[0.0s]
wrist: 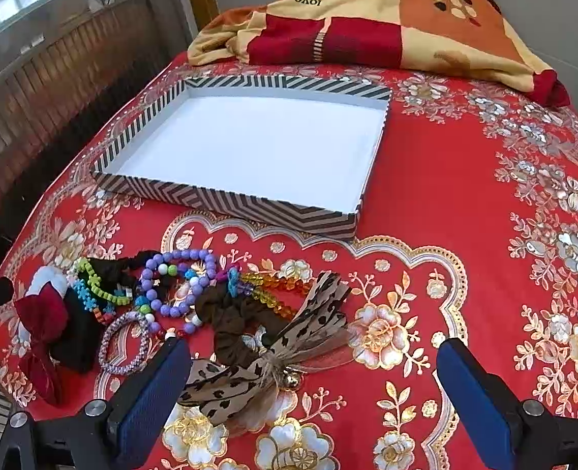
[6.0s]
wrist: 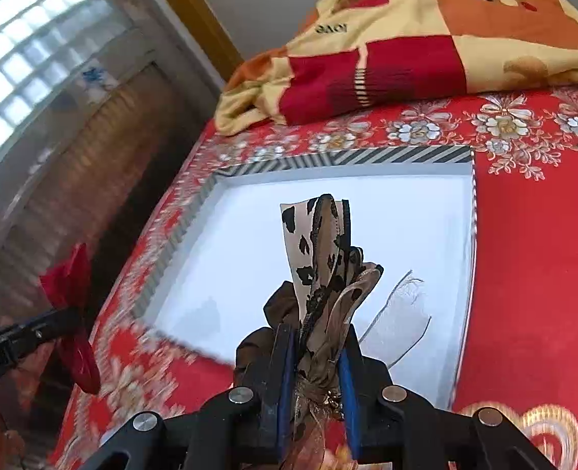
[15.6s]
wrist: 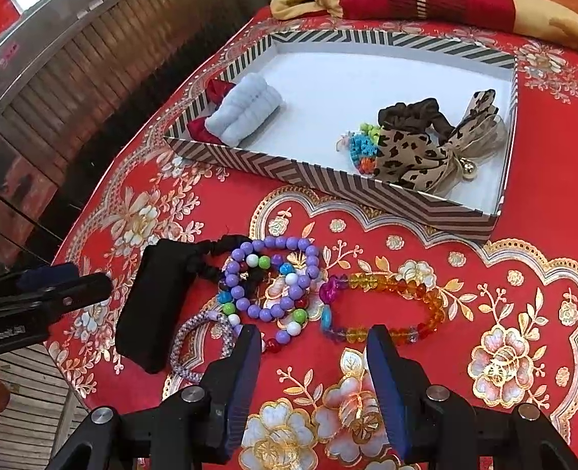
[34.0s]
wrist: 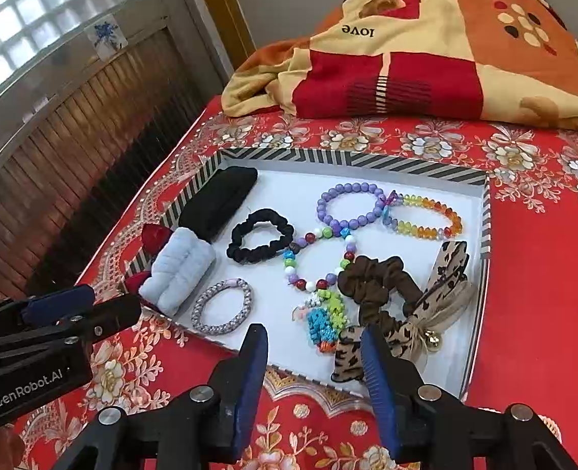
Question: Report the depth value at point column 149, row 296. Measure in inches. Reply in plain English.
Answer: Point column 149, row 296 is at a depth of 10.7 in.

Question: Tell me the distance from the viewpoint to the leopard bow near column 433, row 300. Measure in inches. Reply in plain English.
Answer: Looking through the camera, the leopard bow near column 433, row 300 is about 8.1 in away.

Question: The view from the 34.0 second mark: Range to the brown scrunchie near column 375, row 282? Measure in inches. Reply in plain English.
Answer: The estimated depth of the brown scrunchie near column 375, row 282 from the camera is 9.3 in.

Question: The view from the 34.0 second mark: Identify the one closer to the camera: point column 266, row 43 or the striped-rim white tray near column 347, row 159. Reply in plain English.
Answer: Looking at point column 266, row 43 and the striped-rim white tray near column 347, row 159, the camera sits closer to the striped-rim white tray near column 347, row 159.

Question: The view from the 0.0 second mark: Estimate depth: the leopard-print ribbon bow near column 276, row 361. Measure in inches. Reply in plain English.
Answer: The depth at the leopard-print ribbon bow near column 276, row 361 is 7.7 in.

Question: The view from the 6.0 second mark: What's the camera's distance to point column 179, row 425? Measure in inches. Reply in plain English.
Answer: The distance from the camera to point column 179, row 425 is 2.7 in.

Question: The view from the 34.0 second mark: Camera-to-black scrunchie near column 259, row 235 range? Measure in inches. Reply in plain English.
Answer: The black scrunchie near column 259, row 235 sits 13.0 in from the camera.

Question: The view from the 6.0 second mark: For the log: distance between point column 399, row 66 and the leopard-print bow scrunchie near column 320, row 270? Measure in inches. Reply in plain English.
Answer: A string stretched from point column 399, row 66 to the leopard-print bow scrunchie near column 320, row 270 would measure 14.3 in.

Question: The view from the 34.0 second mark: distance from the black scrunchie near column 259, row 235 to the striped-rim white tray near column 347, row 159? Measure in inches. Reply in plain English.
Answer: The distance of the black scrunchie near column 259, row 235 from the striped-rim white tray near column 347, row 159 is about 4.9 in.

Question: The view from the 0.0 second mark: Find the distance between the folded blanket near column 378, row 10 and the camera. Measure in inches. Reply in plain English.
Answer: From where the picture was taken, the folded blanket near column 378, row 10 is about 18.2 in away.

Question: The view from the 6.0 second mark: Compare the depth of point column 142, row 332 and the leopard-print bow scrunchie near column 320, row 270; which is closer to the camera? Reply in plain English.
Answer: Between point column 142, row 332 and the leopard-print bow scrunchie near column 320, row 270, the one more in the foreground is the leopard-print bow scrunchie near column 320, row 270.

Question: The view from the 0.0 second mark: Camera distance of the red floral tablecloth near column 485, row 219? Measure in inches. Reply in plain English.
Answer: From where the picture was taken, the red floral tablecloth near column 485, row 219 is about 10.2 in away.

